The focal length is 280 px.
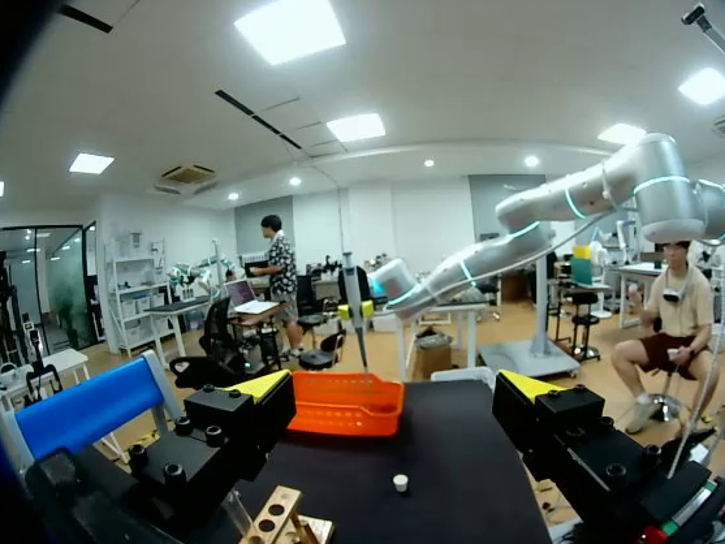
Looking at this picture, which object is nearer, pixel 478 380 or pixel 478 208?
pixel 478 380

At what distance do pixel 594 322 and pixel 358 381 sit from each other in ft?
7.910

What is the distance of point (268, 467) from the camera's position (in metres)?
0.411

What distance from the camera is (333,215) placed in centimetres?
554.9

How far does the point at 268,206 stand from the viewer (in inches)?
230.11

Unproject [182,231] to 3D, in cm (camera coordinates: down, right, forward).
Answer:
(-79.5, -356.4, 457.1)

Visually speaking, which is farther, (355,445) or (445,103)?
(445,103)

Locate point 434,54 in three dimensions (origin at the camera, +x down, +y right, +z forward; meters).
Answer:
(-1.689, 0.496, 1.584)

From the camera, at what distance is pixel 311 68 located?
1.722 metres

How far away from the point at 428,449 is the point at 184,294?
12.162 feet

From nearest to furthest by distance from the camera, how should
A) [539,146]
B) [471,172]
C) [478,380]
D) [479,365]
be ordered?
[478,380]
[479,365]
[539,146]
[471,172]

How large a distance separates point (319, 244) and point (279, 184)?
152.5cm

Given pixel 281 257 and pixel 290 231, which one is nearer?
pixel 281 257

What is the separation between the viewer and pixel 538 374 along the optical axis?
1.726m

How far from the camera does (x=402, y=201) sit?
16.966 ft

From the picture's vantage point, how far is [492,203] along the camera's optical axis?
4.876 metres

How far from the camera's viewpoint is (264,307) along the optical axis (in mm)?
2194

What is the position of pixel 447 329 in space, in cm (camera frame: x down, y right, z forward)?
(74.3, 106.8, 334.8)

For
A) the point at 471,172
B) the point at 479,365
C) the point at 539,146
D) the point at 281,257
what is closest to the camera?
the point at 479,365

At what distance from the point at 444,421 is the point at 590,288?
6.811ft

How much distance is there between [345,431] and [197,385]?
144.1 centimetres

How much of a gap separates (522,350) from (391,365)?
1293 mm

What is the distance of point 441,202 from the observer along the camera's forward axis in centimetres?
505.2
